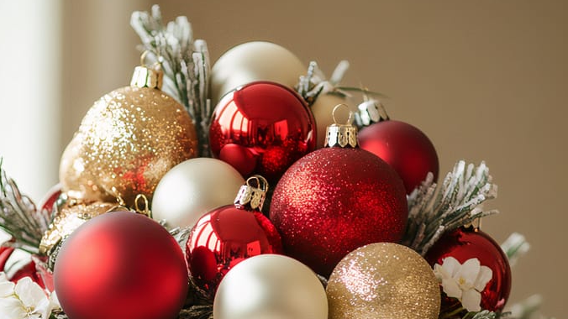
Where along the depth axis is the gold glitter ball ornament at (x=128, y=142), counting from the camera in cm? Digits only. 105.3
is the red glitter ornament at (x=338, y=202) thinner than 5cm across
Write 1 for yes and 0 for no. 0
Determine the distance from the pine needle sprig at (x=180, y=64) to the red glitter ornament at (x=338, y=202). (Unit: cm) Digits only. 16.1
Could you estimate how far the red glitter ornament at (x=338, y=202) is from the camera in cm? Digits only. 100.1
